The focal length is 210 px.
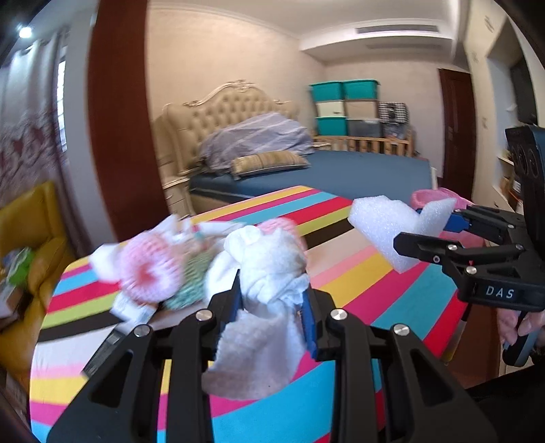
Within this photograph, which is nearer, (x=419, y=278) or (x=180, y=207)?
(x=419, y=278)

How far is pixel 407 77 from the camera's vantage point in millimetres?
2469

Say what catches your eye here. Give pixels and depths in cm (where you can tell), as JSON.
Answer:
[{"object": "black box", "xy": [106, 348]}, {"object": "crumpled white tissue", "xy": [262, 307], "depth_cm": 9.8}, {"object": "striped table", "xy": [358, 290], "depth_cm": 24.4}]

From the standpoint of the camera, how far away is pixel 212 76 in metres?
1.881

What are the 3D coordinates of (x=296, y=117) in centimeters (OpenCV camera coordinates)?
(38.4, -164.7, 296.9)

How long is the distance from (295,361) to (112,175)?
814 mm

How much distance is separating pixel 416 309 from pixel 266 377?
213 millimetres

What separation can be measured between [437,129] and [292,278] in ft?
13.586

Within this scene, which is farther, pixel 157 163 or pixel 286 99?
pixel 286 99

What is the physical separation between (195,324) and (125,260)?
19.1 cm

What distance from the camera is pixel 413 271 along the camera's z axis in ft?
0.816

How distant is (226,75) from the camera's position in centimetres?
200.2

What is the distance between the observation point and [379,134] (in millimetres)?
2677

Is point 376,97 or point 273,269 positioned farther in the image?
point 376,97

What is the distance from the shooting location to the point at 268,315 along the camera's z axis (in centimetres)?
9.5

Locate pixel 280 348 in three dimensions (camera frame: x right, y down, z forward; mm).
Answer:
(4, 56, 82)

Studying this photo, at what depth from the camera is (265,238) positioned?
0.116m

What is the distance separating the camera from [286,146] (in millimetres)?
1982
